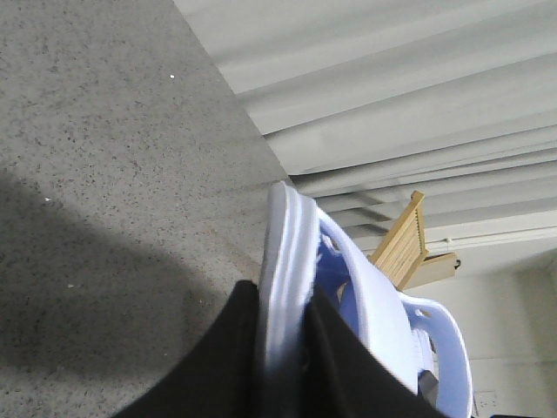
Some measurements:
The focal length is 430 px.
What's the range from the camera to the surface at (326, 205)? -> 44.4 inches
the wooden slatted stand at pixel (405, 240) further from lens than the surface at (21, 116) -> yep
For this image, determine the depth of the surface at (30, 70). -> 11.8 inches
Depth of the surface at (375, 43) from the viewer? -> 23.7 inches
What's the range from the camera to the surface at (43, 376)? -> 10.6 inches
